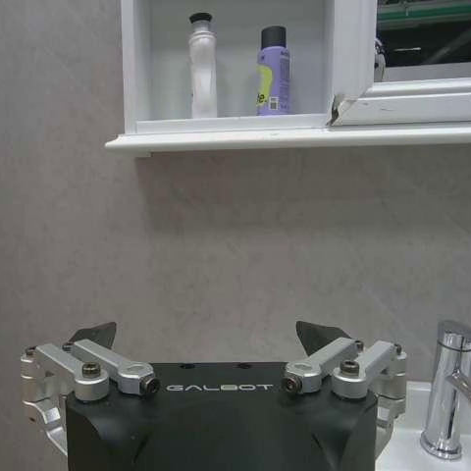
Let's figure out how wide the purple bottle near (274, 59) is. No need to be exact.
~40 millimetres
Need the purple bottle near (274, 59)'s length. No need to be exact.
~114 millimetres
Q: distance between the white bottle near (201, 39) and the chrome tap near (452, 382)? No need to be exact.
~564 millimetres
In this picture, how far from the camera is the white bottle near (201, 39)? No need to be exact.
~523 millimetres
Report the depth value at the purple bottle near (274, 59). No need to be exact.
~501 millimetres
